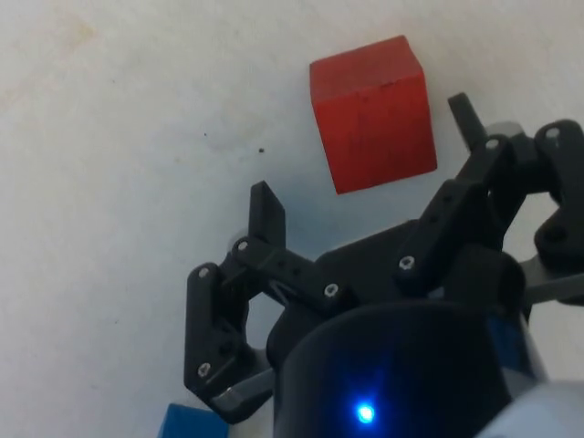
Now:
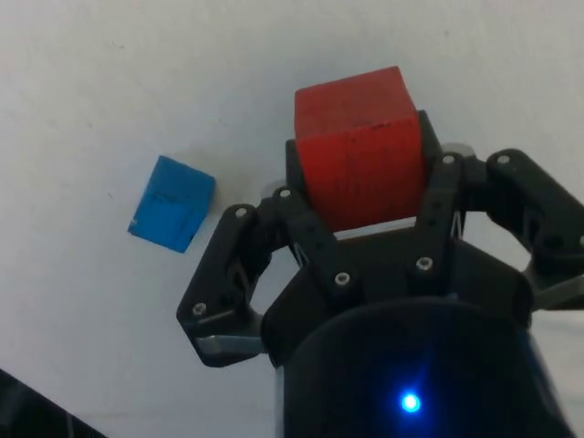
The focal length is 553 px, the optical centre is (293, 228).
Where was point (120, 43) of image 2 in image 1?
[114, 319]
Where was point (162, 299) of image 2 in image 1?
out of view
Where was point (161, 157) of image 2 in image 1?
[170, 406]
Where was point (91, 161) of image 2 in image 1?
[101, 416]
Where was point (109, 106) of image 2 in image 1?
[111, 370]
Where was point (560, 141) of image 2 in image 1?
out of view
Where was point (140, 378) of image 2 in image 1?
out of view
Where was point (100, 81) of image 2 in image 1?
[99, 352]
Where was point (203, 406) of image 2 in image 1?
out of view
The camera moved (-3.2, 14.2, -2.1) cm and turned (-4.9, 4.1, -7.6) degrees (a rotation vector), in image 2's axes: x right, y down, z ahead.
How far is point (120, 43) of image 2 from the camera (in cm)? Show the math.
Same point in image 1: (114, 319)
Lens distortion: small
Corrected for the turn = (114, 319) rotated by (4.9, -4.1, 7.6) degrees = (63, 245)
Disparity in y = 245 - 43 = 202 px
Pixels from centre = 245 - 228 = 17 px
Depth = (focal length · move down - pixels from centre · move ahead) / disparity = (553 · 14.2 - 17 · (-2.1)) / 202 = (7852.6 - (-35.7)) / 202 = 7888.3 / 202 = 39.1 cm
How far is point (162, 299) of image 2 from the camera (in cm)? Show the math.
Same point in image 1: out of view, so can't triangulate
Estimated depth ≈ 56.9 cm
